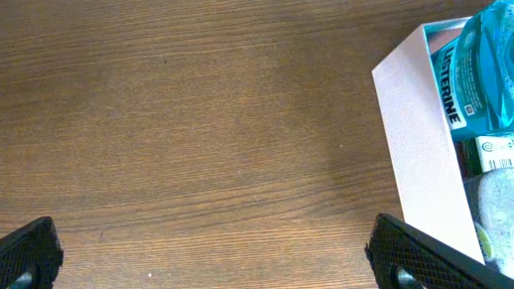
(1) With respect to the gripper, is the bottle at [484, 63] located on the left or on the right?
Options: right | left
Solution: right
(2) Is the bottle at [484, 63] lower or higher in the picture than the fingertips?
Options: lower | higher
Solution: higher
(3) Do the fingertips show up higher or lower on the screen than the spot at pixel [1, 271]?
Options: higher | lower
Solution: higher
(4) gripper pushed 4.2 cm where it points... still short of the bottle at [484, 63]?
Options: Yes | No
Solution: Yes
